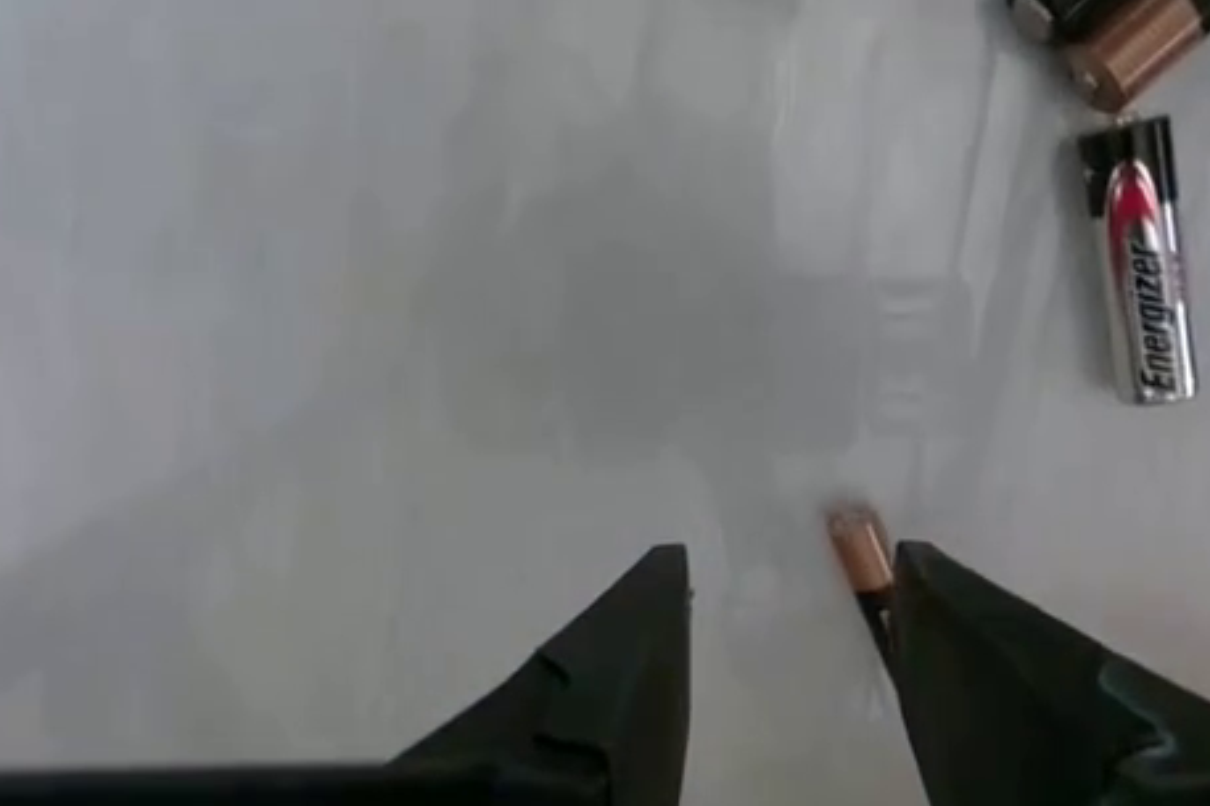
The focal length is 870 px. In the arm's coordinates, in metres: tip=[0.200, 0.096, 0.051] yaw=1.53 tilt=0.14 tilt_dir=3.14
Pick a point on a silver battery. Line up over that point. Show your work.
Silver battery: at (1145, 262)
Going straight down, the gripper lands at: (772, 482)
Gap right in the image: about 0.062 m
Gap up in the image: about 0.042 m
Image right, in the arm's axes = (cos(yaw), sin(yaw)) = (cos(1.53), sin(1.53)) = (0.041, 0.999)
Image up, in the arm's axes = (-sin(yaw), cos(yaw)) = (-0.999, 0.041)
Move = gap right * image right + gap up * image up = 0.062 * (0.041, 0.999) + 0.042 * (-0.999, 0.041) = (-0.039, 0.064) m
Goal = tip + move = (0.200, 0.096) + (-0.039, 0.064) = (0.161, 0.160) m
Distance to move = sqrt((-0.039)^2 + 0.064^2) = 0.075 m
Already lined up (within 0.02 m)? 0.075 >= 0.02, so no
